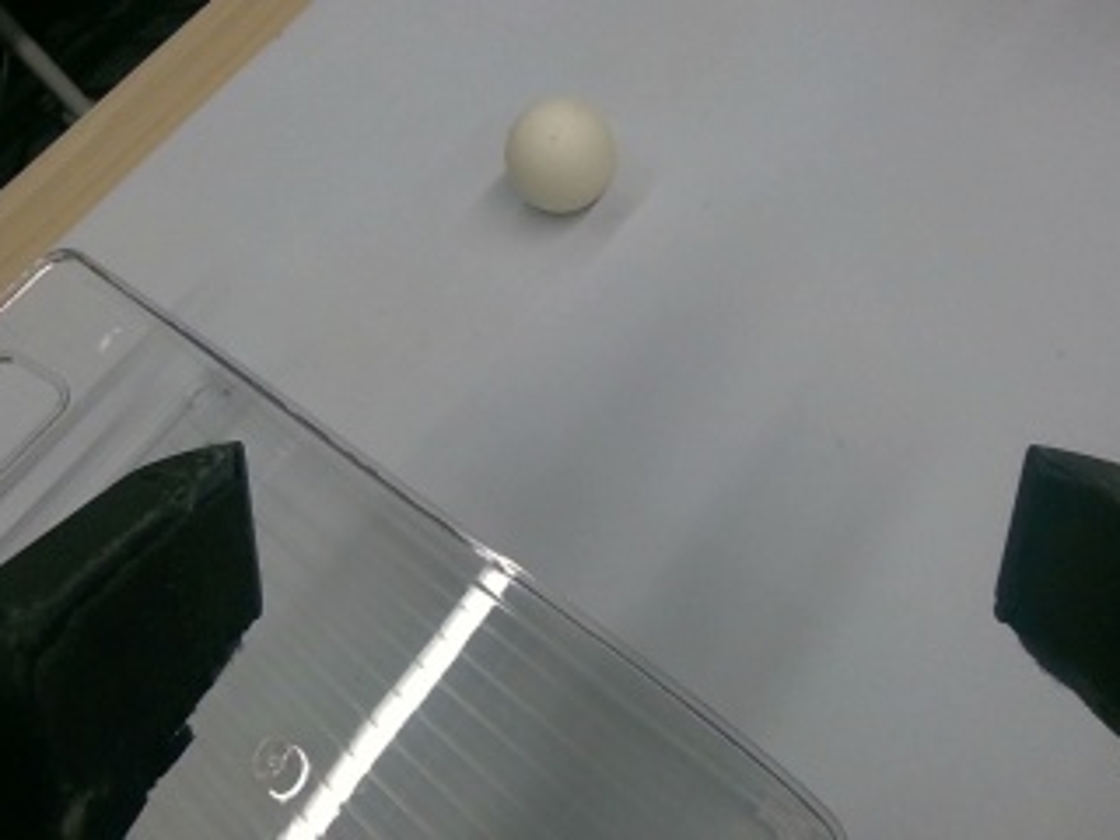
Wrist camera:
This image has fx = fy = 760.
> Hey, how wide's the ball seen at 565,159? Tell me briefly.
The width of the ball seen at 565,159 is 4 cm.
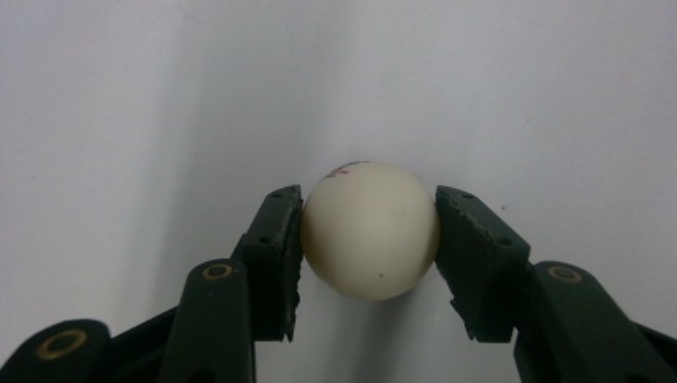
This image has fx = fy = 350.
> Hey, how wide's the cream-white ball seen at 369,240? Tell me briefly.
The width of the cream-white ball seen at 369,240 is 3 cm.
